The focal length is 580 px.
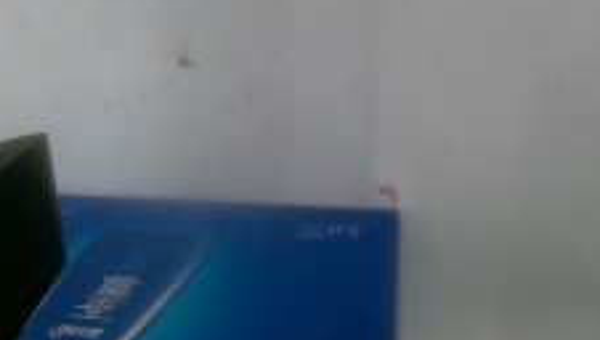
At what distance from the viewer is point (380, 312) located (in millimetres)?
243

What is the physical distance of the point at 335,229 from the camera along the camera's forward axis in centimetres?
30.9

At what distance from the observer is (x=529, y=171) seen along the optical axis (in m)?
0.308

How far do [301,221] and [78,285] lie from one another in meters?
0.118

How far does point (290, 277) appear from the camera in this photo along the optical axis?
0.881 ft

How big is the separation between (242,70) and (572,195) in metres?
0.188

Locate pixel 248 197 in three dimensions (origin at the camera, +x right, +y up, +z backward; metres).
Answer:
(-0.031, -0.016, -0.343)

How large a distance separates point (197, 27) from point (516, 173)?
18.8 centimetres

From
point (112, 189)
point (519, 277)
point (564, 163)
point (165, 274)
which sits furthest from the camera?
point (112, 189)

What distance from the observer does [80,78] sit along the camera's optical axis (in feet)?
1.089

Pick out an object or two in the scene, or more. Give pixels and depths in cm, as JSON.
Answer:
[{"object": "box", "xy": [226, 322], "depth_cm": 23.8}]

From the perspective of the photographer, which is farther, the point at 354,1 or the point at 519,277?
the point at 519,277

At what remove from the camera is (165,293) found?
25.9 cm

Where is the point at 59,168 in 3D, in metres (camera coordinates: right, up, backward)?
(-0.151, 0.001, -0.358)

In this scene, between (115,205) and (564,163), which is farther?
(115,205)

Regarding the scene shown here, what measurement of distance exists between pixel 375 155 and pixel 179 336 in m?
0.146

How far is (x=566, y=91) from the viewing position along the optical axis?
289mm

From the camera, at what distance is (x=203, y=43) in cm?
31.1
